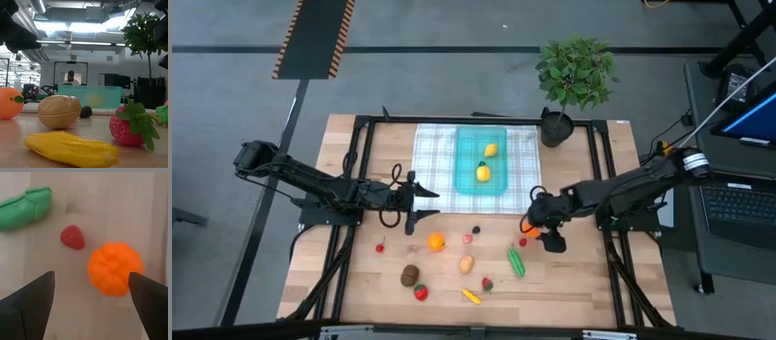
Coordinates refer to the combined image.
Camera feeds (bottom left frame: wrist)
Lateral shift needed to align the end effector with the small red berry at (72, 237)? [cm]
1.8 cm to the left.

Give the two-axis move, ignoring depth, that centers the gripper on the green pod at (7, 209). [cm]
8.6 cm to the left, 4.4 cm up.

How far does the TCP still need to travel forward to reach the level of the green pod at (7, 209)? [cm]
Approximately 7.0 cm.

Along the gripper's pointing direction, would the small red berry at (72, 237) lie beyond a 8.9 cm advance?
No.

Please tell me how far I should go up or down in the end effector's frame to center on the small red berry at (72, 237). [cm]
1.7 cm up.

